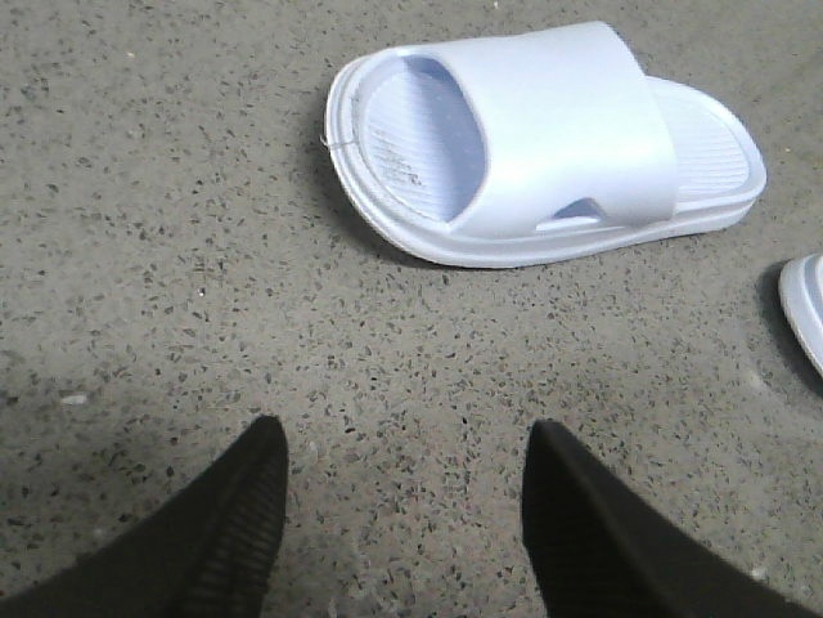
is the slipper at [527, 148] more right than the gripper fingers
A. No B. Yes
B
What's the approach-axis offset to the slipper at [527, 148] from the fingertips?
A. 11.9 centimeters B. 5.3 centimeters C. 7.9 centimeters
A
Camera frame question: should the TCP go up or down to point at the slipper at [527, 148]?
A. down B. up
B
